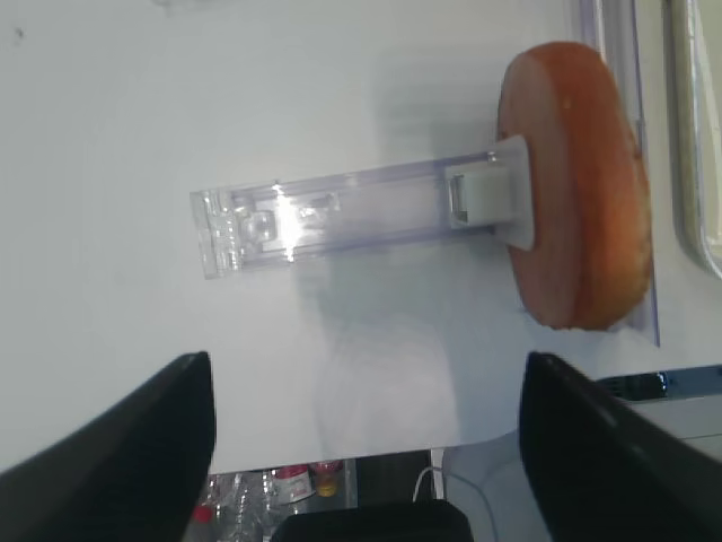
What's the distance to pixel 166,451 from the camera position?
A: 3.7 in
B: 5.5 in
C: 8.2 in

A

I'd like the distance from the camera to pixel 307,338.
A: 24.5 in
B: 9.7 in
C: 15.4 in

B

depth of pixel 81,133
A: 9.4 in
B: 6.7 in

A

Estimate the distance that separates pixel 81,133 and pixel 252,64.
A: 5.1 in
B: 3.1 in
C: 1.9 in
D: 1.2 in

B

Camera-to-pixel 501,19 range?
A: 17.1 in
B: 4.7 in
C: 9.0 in

C

